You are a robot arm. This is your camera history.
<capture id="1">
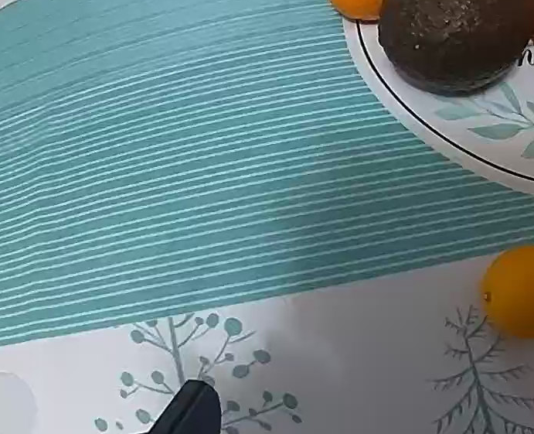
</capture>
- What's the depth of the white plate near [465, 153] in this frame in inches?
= 7.1
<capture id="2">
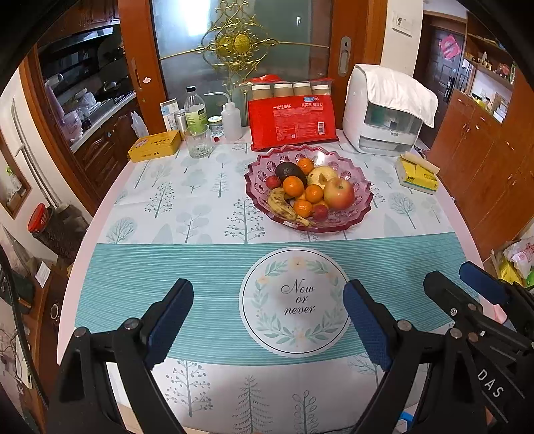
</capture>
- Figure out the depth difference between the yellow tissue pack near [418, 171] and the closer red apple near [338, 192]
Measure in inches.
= 3.3
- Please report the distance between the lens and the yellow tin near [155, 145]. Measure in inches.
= 22.9
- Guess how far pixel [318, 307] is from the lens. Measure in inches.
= 13.0
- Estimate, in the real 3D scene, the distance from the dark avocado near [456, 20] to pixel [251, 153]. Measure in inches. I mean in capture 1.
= 3.8
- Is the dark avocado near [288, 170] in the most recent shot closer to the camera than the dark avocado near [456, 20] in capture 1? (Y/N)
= N.
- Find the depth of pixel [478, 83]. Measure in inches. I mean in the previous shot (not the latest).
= 6.7
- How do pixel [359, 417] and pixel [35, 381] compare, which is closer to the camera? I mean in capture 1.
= pixel [359, 417]
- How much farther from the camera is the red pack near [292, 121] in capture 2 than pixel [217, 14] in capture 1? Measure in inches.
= 12.4
